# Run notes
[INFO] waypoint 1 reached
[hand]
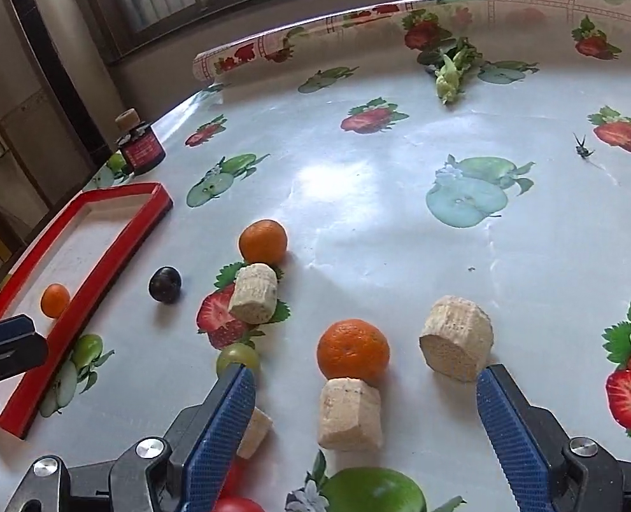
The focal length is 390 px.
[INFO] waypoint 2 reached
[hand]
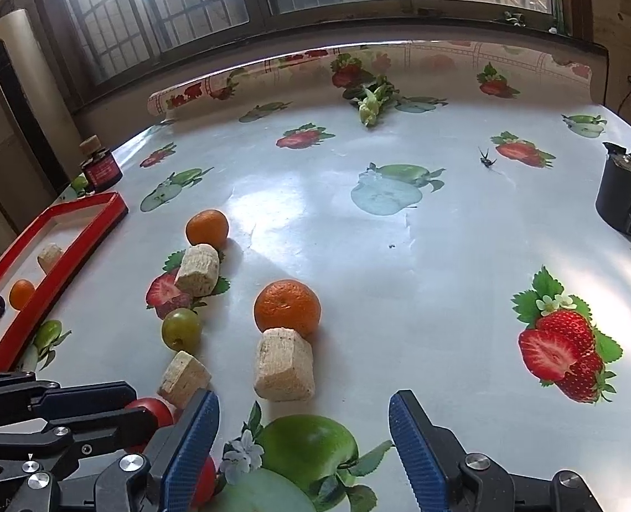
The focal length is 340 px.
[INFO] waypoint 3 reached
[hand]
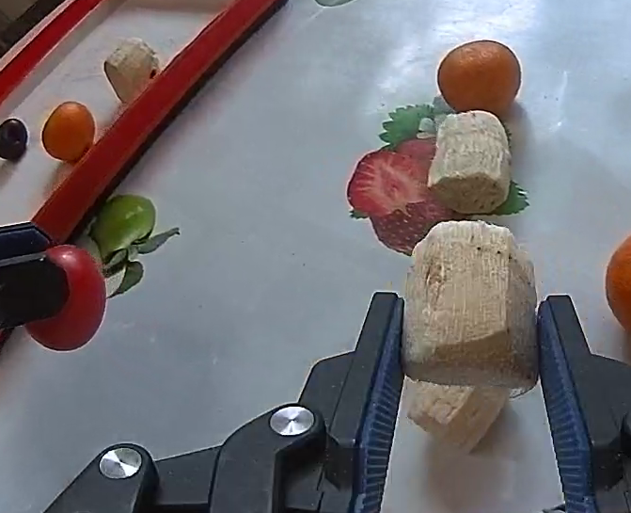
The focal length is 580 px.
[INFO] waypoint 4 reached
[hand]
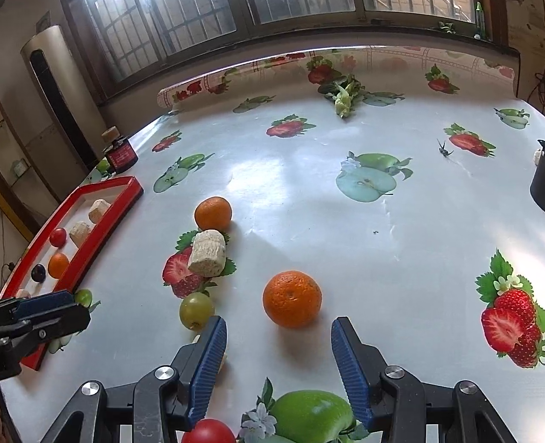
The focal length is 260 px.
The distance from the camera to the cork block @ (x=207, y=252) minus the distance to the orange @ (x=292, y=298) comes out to 4.8 cm.
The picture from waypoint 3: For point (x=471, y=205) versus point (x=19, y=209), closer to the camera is point (x=471, y=205).
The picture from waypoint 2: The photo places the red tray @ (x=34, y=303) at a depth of 24.3 cm.
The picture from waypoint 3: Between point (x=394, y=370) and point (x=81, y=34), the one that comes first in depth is point (x=394, y=370).
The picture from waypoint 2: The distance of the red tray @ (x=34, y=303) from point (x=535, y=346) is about 40.1 cm.
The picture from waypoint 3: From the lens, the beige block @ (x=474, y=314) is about 10.7 cm away.
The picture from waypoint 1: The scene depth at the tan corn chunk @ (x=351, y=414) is 16.0 cm.
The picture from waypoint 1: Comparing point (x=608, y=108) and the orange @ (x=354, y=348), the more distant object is point (x=608, y=108).
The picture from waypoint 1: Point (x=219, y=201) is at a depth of 38.2 cm.
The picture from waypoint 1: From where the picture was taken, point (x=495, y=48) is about 46.4 cm away.
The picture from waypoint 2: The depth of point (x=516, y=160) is 30.5 cm.
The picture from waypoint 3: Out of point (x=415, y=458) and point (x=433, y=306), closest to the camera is point (x=433, y=306).
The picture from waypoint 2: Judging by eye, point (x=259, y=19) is 126.0 cm from the camera.
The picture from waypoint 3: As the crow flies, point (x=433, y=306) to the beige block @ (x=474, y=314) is 0.8 cm.
